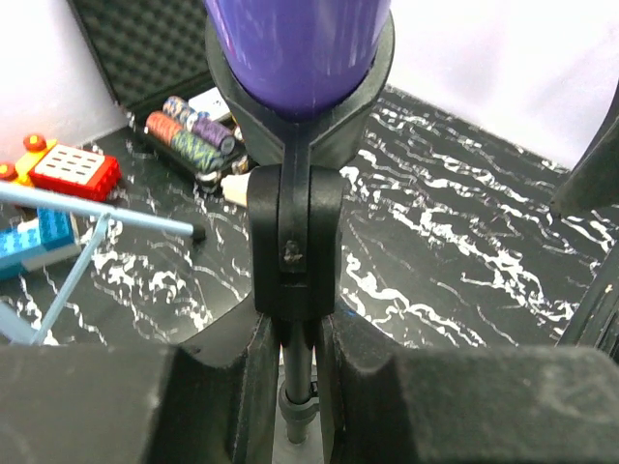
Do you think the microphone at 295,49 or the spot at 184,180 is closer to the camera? the microphone at 295,49
